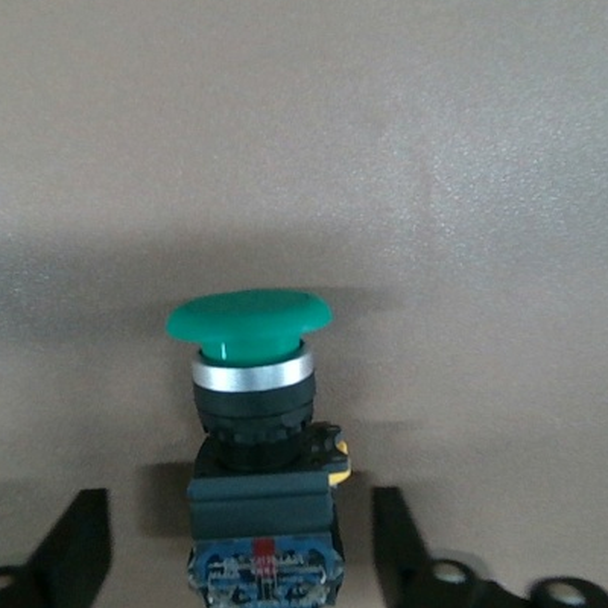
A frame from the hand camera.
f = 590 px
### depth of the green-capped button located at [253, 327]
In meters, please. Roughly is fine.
0.13 m

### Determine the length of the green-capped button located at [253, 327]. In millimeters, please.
36 mm

